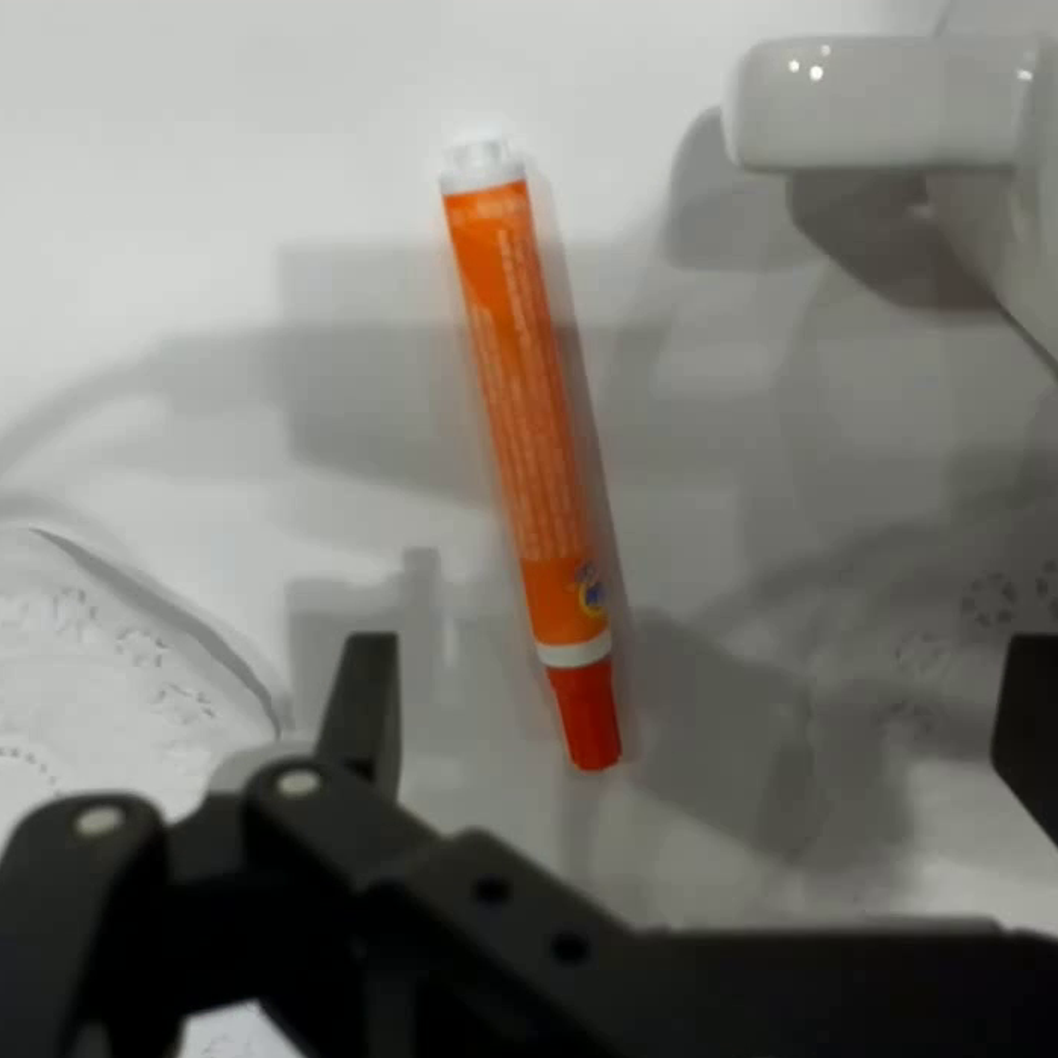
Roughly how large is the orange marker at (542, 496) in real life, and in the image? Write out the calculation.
Actual size ≈ 13.5 cm
Endpoints: (475, 143), (594, 769)
Size in the image = √((594 − 475)² + (769 − 143)²) = 637 px
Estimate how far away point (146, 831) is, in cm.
10.6
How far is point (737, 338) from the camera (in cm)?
21.9
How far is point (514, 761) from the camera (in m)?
0.261
